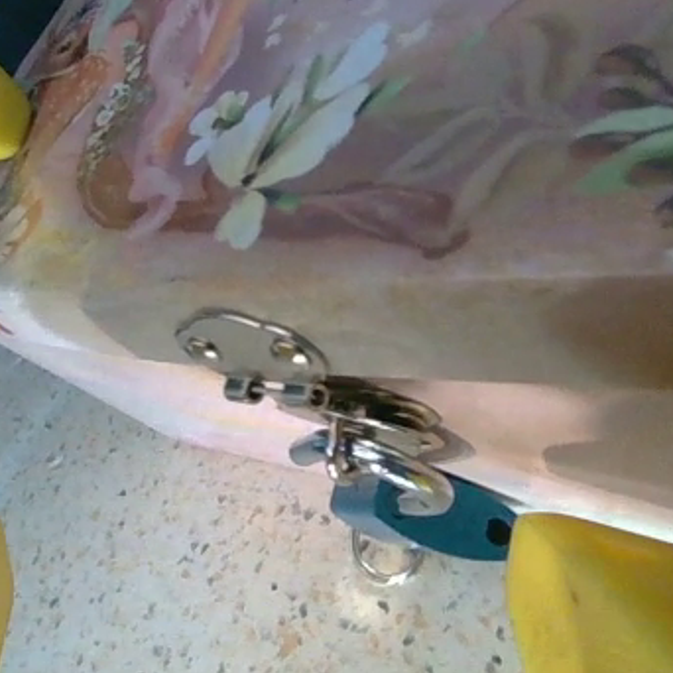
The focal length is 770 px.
**If the photo is rotated 90 degrees clockwise, which ends up farther left: the padlock near 435,512 or the silver hasp near 252,355?**
The padlock

**To shift a zoomed-in viewing window from the silver hasp near 252,355 over to the padlock near 435,512, would the window move left or right?**
Right

**Sweeping the gripper from the image's right edge toward its left edge, which object does it meet first, the padlock near 435,512 or the silver hasp near 252,355?**
The padlock

